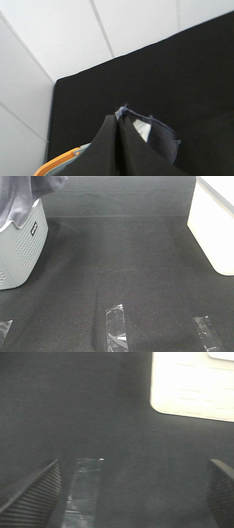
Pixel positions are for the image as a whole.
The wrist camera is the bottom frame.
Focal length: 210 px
Figure out whether the white bin at <204, 382> lies left or right of the hand.
Answer: Right
If the hand keeps moving straight where it points, how far until the fingertips are level with the white bin at <204, 382> in cm?
Answer: 27.4 cm
Measure how far the white bin at <204, 382> sits above or below the gripper's centerline in the wrist view. In cm, please.
Answer: Up 0.2 cm
